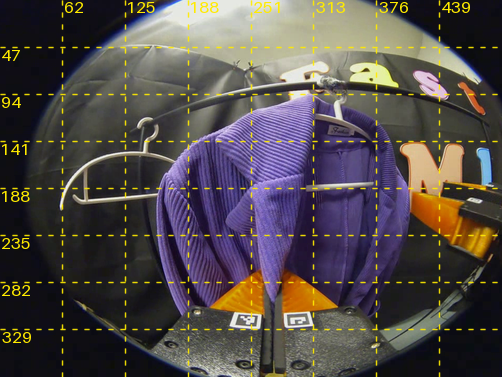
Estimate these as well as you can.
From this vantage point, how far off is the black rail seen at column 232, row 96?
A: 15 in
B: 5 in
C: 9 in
C
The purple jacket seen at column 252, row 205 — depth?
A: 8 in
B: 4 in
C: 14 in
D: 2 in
B
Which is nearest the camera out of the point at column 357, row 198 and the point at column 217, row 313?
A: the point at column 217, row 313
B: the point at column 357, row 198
A
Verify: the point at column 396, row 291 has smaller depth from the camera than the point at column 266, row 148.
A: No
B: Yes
A
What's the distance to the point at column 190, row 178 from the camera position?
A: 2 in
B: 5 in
B
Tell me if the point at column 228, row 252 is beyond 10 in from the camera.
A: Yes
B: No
B
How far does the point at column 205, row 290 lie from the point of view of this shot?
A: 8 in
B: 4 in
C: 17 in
B
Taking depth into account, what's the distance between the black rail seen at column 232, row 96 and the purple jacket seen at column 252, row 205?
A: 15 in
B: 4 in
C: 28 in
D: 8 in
D
